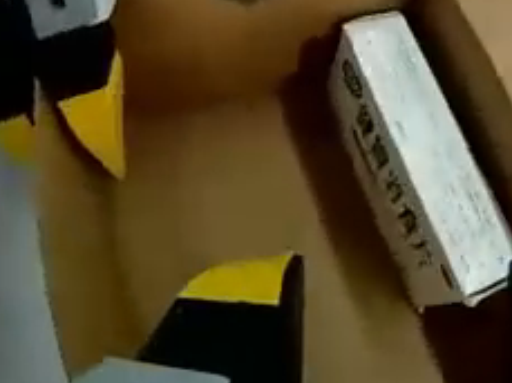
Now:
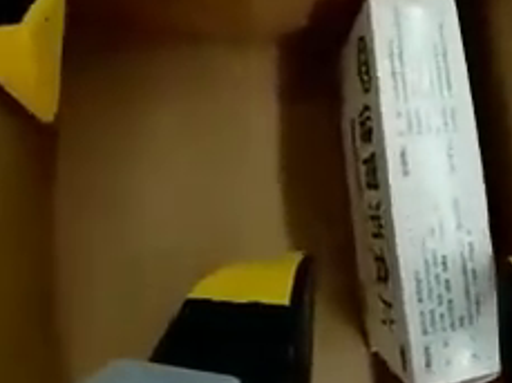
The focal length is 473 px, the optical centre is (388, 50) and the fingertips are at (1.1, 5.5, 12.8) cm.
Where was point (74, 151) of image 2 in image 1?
[137, 204]
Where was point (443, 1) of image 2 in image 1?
[397, 20]
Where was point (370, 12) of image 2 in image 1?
[347, 39]
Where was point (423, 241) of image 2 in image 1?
[433, 180]
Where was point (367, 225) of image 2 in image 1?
[385, 195]
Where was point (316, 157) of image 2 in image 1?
[334, 170]
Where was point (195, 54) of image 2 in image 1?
[216, 111]
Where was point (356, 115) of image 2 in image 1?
[354, 120]
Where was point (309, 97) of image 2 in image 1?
[312, 122]
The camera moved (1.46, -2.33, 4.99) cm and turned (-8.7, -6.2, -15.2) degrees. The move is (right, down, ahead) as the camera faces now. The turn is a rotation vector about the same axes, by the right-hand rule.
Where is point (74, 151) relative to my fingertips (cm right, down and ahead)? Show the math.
Match in image 1: (137, 204)
Lens distortion: too large to triangulate
Depth: about 14.6 cm
Right of the camera: about -11.8 cm
Down from the camera: about 3.8 cm
From the fingertips = (right, down, depth) - fingertips = (-11.8, 3.8, 14.6) - (1.1, 5.5, 12.8) = (-12.9, -1.7, 1.8) cm
Between the fingers? no
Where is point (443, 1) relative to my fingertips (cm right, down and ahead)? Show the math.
Match in image 1: (397, 20)
Lens distortion: small
Without the rotation = (397, 20) rotated by (8.7, 6.2, 15.2) degrees = (466, -43)
Disparity in y = -43 - 1 = -44 px
Pixels from centre = -43 - 50 = -93 px
Depth = (focal length * move down - pixels from centre * move ahead) / disparity = (473 * (-2.33) - (-93) * 4.99) / (-44) = (-1102.09 - (-464.07)) / (-44) = -638.02 / (-44) = 14.5 cm
Right of the camera = (x - centre x) * depth / focal length = (443 - 388) * 14.5 / 473 = 1.7 cm
Down from the camera = (y - centre y) * depth / focal length = (1 - 50) * 14.5 / 473 = -1.5 cm
From the fingertips = (right, down, depth) - fingertips = (1.7, -1.5, 14.5) - (1.1, 5.5, 12.8) = (0.6, -7.0, 1.7) cm
Between the fingers? no
